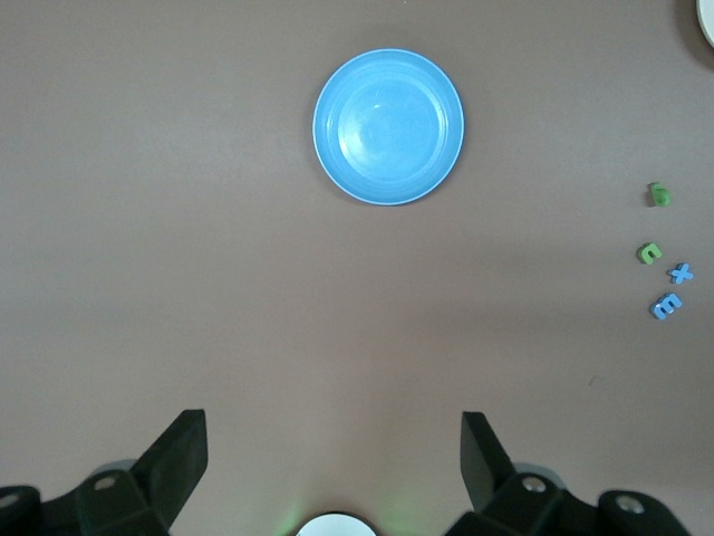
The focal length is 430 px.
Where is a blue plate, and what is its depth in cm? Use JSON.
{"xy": [387, 123], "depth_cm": 58.6}
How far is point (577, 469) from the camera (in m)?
0.679
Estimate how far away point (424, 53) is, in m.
0.573
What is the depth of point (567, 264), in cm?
61.9
